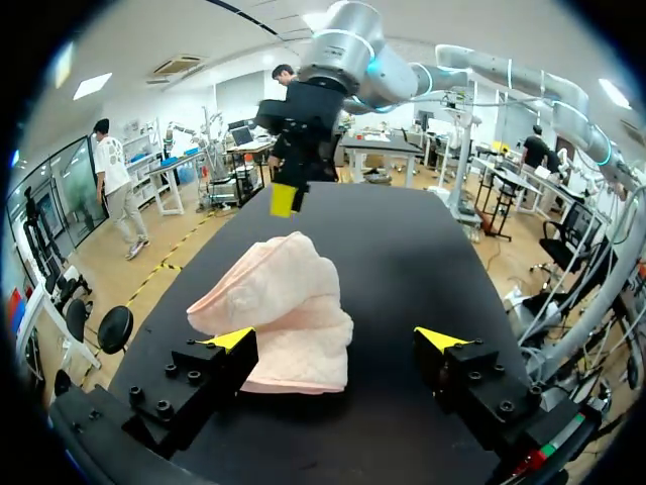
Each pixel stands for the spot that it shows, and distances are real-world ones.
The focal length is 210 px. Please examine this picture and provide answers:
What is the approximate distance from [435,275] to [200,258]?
1.718 ft

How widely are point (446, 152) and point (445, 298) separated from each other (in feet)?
9.146

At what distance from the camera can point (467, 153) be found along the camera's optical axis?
175.4cm

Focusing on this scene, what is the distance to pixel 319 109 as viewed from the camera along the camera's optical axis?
8.41 inches

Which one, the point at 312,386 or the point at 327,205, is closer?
the point at 312,386

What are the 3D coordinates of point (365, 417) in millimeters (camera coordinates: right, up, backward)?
(40, -197, -194)

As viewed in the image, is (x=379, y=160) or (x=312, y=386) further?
(x=379, y=160)

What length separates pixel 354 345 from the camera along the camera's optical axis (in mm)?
280

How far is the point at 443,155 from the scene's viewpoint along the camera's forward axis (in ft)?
8.995

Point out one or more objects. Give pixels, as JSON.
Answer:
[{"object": "towel", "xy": [284, 314]}]

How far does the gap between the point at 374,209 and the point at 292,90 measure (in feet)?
1.500

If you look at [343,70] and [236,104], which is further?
[236,104]

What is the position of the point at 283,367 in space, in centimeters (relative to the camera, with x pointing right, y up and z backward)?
(-5.3, -12.6, -20.4)

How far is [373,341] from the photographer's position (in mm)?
285

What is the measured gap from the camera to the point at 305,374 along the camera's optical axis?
0.642ft

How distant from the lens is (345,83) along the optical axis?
0.214m

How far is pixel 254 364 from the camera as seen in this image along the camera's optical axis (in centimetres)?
10.1

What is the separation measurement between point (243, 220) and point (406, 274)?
0.460 meters
